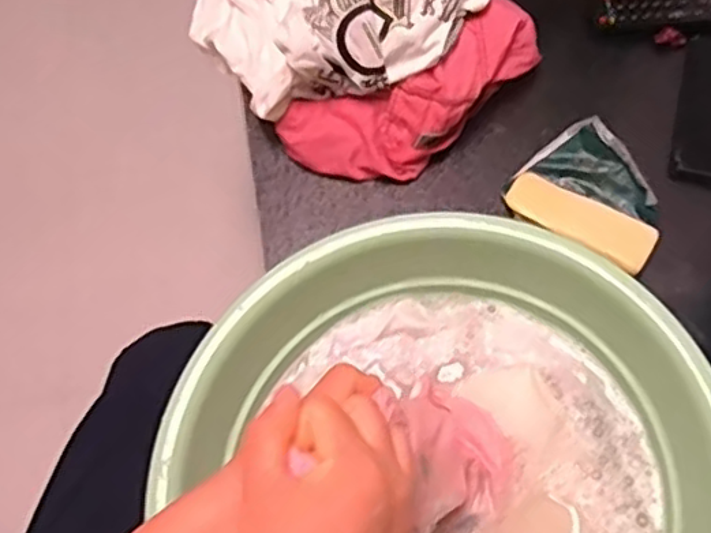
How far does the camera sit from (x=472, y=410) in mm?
538

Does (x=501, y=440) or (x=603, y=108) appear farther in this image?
(x=603, y=108)

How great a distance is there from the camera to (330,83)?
698 mm

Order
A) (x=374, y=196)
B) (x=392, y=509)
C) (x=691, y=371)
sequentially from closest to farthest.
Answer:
(x=392, y=509) < (x=691, y=371) < (x=374, y=196)

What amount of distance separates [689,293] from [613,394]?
15.0 cm

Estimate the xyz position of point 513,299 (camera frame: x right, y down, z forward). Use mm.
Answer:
(118, 24, 575)

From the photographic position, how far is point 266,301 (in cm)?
54.5

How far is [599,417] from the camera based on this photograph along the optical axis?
537 mm

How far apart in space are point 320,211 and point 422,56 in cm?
16.7

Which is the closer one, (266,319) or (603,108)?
(266,319)

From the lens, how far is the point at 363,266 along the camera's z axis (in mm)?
565

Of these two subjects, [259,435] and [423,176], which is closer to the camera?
[259,435]

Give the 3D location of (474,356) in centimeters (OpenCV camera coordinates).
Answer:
(8.7, 6.4, 56.5)

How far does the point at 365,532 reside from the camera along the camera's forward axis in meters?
0.33

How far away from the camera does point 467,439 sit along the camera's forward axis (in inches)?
20.98

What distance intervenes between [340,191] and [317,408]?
377 mm

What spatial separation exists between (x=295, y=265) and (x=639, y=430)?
0.858ft

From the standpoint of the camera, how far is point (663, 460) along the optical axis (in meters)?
0.52

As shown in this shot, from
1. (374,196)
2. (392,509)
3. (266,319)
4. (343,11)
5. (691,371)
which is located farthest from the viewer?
(374,196)

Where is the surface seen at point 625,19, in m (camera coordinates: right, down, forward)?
(0.272, -0.248, 0.753)

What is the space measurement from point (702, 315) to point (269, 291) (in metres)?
0.35

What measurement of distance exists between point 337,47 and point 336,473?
42.0 cm

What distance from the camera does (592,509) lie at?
0.51 m
